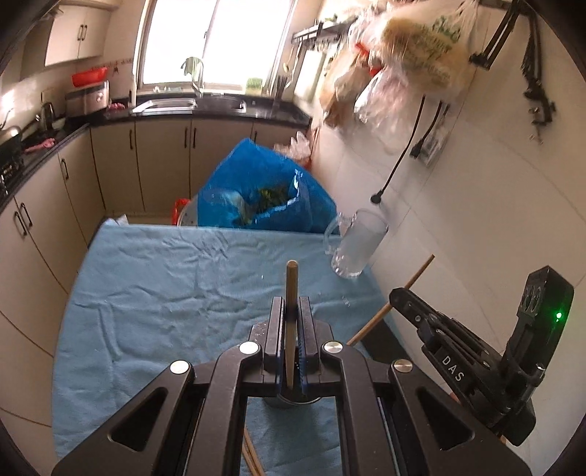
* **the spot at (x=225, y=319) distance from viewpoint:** 373 mm
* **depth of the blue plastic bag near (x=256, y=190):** 784 mm
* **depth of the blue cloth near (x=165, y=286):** 382 mm
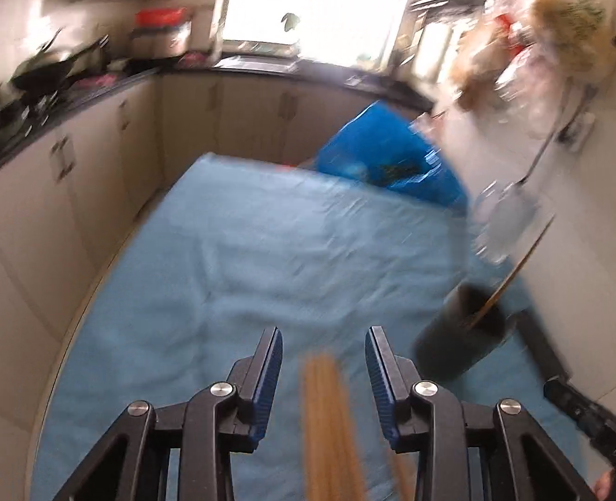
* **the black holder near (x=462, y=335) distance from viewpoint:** 234 mm
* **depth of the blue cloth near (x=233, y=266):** 362 mm
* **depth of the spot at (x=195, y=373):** 249 mm
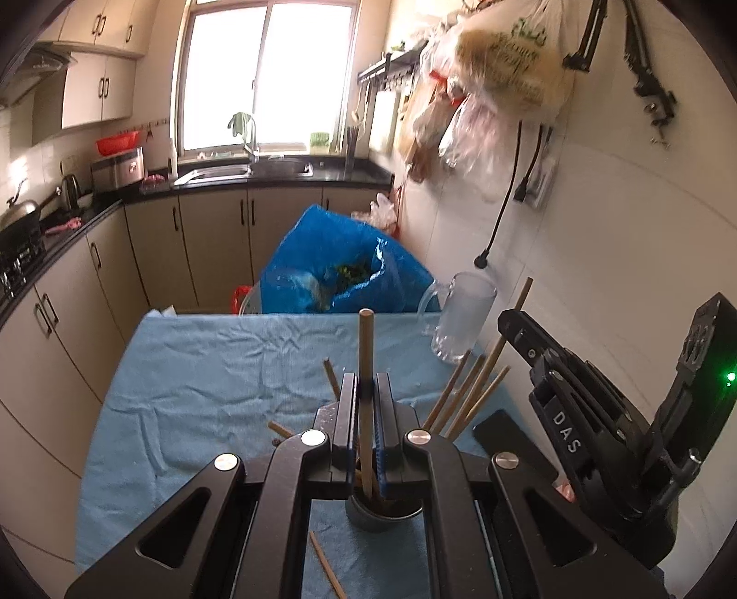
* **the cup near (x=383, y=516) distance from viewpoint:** 201 mm
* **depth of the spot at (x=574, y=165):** 371 mm
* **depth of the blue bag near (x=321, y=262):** 778 mm
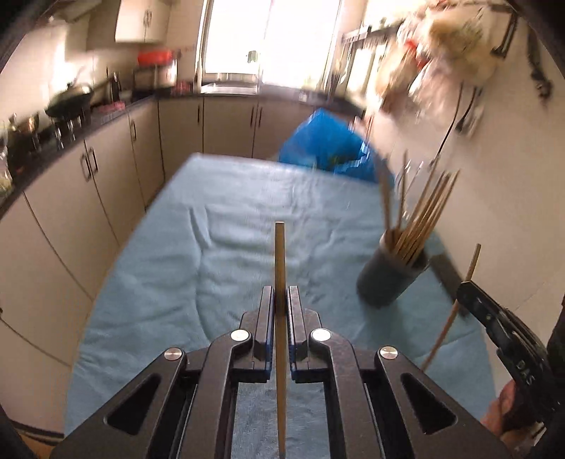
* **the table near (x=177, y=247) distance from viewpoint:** 323 mm
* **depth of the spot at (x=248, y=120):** 1292 mm
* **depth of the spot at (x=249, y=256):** 340 mm
